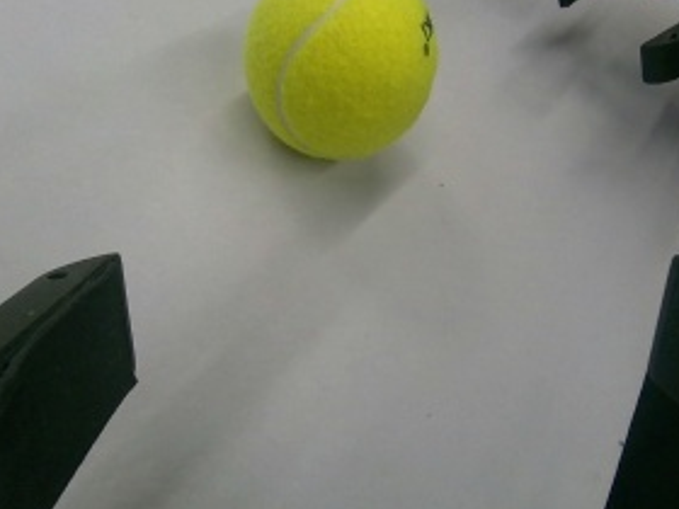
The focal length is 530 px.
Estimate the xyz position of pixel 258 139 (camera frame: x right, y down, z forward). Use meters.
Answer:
(-0.031, -0.043, 0.199)

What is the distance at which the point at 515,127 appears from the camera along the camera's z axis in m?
0.26

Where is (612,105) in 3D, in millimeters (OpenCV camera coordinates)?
(156, -85, 303)

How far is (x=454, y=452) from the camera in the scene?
0.17m

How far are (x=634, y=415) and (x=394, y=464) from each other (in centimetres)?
11.1

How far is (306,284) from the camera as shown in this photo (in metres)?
0.18

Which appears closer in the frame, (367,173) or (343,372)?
(343,372)

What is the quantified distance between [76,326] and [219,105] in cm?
14.0

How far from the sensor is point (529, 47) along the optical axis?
30.1 centimetres

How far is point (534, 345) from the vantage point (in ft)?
0.66

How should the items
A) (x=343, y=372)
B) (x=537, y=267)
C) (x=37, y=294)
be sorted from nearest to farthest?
(x=37, y=294) → (x=343, y=372) → (x=537, y=267)

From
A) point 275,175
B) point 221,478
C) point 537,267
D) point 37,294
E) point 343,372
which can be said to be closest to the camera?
point 37,294

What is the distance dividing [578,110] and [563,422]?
17.9 centimetres

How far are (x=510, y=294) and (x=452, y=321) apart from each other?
0.106 feet

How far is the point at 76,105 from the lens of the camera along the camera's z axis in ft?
0.58

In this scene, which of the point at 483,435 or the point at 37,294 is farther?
the point at 483,435

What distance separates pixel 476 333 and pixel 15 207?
6.20 inches

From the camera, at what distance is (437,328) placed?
0.19 m

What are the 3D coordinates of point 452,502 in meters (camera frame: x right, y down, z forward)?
(0.035, 0.077, 0.160)

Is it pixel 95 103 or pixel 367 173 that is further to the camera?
pixel 367 173

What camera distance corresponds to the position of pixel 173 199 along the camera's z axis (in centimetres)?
17.5

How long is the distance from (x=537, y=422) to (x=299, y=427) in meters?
0.09

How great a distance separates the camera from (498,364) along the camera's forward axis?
0.625ft
